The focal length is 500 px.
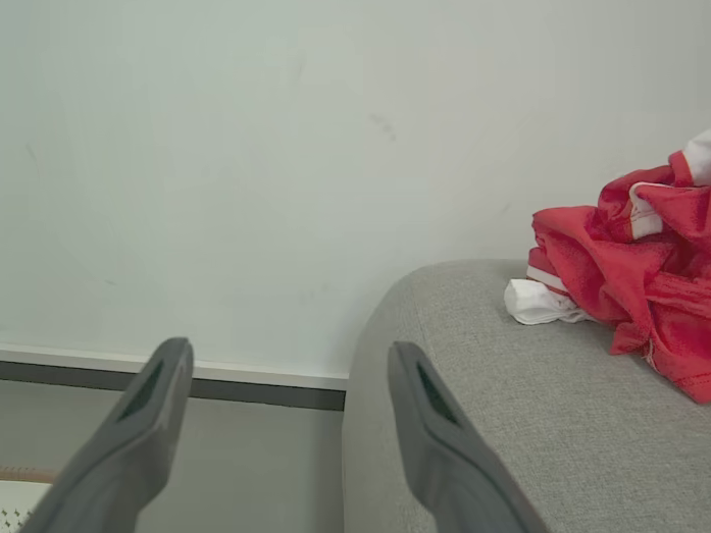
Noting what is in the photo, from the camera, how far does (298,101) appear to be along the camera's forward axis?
582 mm

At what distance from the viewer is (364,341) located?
534 millimetres

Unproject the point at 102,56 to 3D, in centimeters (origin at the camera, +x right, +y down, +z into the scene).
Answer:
(-28.4, -23.6, 54.9)

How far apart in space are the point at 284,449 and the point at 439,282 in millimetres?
376

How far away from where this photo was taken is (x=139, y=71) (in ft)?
1.83

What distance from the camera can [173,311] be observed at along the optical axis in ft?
2.28

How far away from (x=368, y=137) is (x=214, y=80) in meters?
0.19

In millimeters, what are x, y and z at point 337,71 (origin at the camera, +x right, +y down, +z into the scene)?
(-23, -213, 571)

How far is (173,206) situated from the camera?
626 millimetres

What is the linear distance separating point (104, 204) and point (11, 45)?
0.20 meters

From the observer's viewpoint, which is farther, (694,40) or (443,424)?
(694,40)

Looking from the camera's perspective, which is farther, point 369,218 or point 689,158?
point 369,218

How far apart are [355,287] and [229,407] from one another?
0.28 metres

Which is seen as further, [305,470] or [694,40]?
[305,470]

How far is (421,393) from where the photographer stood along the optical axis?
0.302 ft

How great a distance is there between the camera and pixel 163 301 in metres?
0.69

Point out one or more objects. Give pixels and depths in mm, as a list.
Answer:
- grey seat (615, 528): 237 mm

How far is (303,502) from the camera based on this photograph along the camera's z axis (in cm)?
61.5
